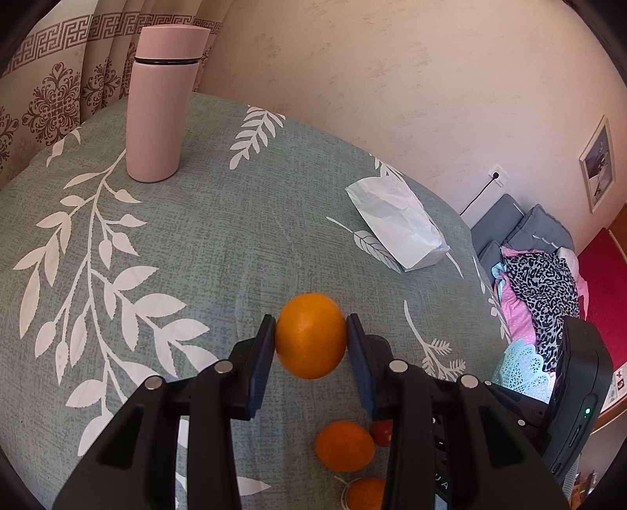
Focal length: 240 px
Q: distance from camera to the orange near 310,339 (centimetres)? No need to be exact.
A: 10 cm
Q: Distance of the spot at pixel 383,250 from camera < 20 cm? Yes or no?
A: no
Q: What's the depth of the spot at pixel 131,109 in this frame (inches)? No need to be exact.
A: 6 in
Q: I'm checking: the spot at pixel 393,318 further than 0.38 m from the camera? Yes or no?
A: no
